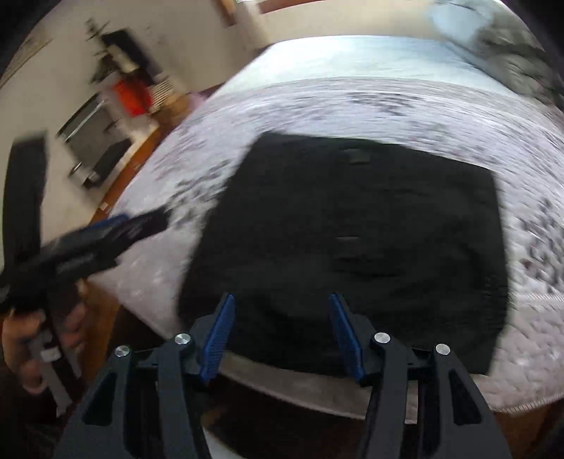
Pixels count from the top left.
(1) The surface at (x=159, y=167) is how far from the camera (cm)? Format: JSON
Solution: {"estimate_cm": 50.2}
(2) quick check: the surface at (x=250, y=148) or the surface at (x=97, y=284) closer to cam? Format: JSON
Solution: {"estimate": "surface at (x=250, y=148)"}
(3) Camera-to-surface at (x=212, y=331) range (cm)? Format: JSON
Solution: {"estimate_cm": 8.2}
